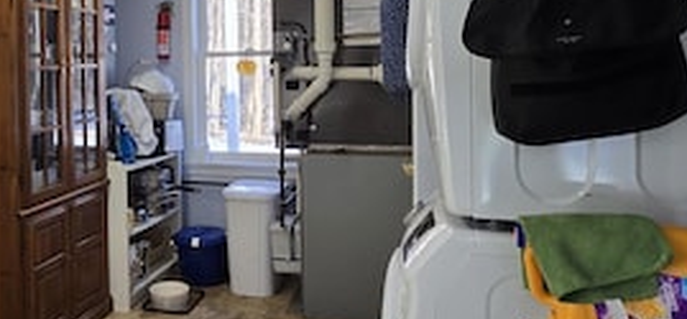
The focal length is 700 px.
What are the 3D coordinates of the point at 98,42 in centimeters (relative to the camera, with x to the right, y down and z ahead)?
(-136, -65, 370)

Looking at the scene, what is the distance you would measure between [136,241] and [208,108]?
109 centimetres

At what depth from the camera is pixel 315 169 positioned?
3880 mm

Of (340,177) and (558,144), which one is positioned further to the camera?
(340,177)

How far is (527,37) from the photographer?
1.20 m

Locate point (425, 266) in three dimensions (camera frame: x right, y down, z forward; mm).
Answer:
(138, 197, 1413)

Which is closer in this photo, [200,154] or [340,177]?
[340,177]

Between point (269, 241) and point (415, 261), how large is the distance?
290cm

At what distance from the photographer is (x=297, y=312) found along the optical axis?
4068 millimetres

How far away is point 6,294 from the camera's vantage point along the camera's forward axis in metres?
2.96

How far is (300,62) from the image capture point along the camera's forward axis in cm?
405

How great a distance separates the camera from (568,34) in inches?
47.4

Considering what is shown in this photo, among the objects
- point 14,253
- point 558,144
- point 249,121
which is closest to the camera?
point 558,144

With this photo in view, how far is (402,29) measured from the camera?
2667 mm

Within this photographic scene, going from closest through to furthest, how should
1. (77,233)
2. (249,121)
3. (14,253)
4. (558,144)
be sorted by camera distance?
(558,144)
(14,253)
(77,233)
(249,121)

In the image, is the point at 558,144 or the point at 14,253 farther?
the point at 14,253

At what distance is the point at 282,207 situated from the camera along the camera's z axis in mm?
4318

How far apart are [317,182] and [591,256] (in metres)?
2.68

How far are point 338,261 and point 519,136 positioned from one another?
2.70 meters

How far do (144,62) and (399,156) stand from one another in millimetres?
1956

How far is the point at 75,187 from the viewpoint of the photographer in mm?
3456

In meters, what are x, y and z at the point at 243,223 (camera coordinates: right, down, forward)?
(-0.61, 0.38, 4.24)

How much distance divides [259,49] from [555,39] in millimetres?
3645
